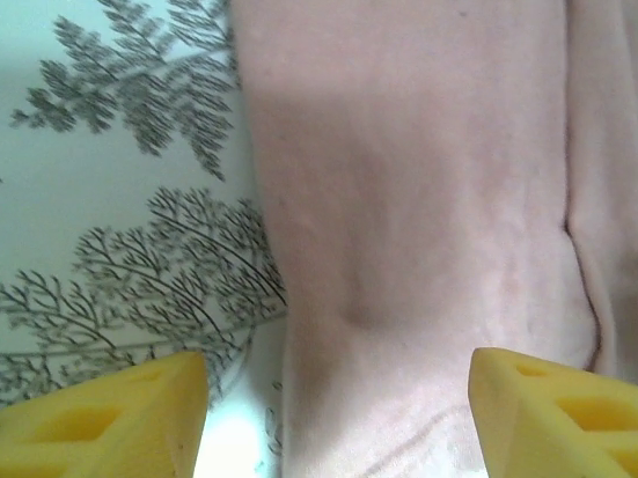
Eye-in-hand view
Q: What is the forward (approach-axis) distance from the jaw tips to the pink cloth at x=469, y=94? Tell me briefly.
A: The pink cloth at x=469, y=94: 6.6cm.
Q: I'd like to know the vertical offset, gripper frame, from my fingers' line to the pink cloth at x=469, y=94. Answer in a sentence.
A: Move 4.3cm up.
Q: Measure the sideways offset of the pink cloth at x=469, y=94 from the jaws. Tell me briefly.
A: 3.9cm to the right, approximately.
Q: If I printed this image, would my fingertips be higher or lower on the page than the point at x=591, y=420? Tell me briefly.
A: In the image, the fingertips appear higher than the point at x=591, y=420.
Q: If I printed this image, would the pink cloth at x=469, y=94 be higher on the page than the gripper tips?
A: Yes.
